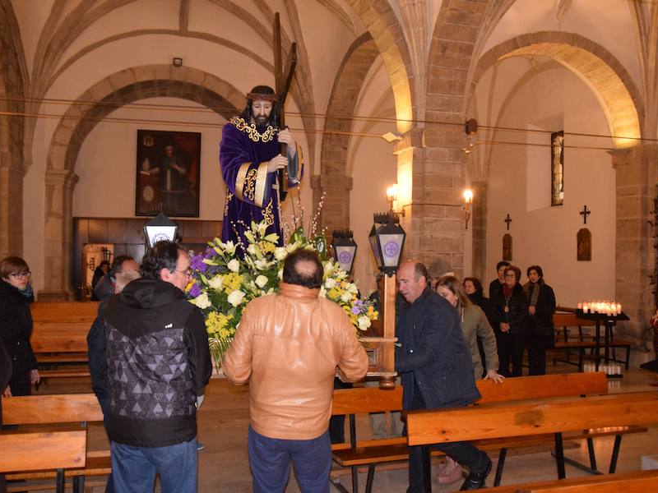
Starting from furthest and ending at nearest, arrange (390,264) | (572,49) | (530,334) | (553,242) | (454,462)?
1. (553,242)
2. (572,49)
3. (530,334)
4. (454,462)
5. (390,264)

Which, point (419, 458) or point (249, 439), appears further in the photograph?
point (419, 458)

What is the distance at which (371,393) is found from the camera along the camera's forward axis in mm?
4632

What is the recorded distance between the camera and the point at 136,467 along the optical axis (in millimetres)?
2916

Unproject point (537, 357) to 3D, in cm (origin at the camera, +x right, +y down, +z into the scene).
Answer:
(287, 153, 881)

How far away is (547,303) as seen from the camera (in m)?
8.71

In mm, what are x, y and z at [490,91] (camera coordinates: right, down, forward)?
(4024, -3863, 15923)

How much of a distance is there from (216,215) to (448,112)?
999 cm

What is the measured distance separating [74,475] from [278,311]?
1.98 metres

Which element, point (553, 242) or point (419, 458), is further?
point (553, 242)

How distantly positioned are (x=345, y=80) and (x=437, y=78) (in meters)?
4.98

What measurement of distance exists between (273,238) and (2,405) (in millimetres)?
1933

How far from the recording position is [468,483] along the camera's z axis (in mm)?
4011

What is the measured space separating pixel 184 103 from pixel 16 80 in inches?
218

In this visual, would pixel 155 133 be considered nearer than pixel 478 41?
No

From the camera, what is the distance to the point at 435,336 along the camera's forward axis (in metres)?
4.01

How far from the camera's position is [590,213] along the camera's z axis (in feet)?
44.1

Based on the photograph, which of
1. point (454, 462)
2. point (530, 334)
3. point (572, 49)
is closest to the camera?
point (454, 462)

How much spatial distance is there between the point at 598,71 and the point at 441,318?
376 inches

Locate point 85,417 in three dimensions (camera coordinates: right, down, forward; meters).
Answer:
(-1.56, 1.10, 4.03)

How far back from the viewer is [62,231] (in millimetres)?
14988

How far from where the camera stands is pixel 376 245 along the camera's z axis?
398cm

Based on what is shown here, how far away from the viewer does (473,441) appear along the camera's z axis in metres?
4.55
